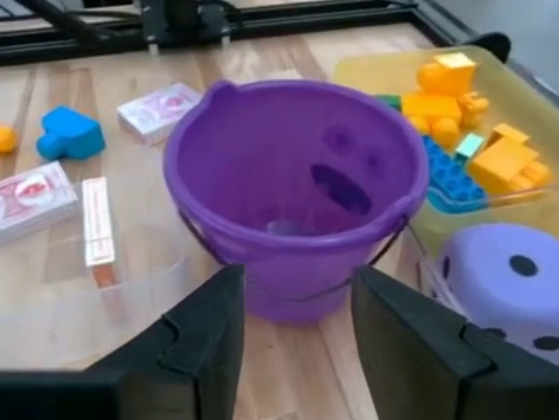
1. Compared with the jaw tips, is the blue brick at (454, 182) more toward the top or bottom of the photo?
Top
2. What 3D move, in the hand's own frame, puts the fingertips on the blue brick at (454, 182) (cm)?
16.1cm right, then 6.5cm down, then 28.3cm forward
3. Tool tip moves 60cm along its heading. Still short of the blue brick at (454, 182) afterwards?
No
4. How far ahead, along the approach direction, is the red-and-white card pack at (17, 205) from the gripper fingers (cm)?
Roughly 29.1cm
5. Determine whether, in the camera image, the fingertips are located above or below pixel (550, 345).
Above
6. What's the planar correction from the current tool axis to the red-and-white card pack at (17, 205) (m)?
0.232m left, then 0.090m down
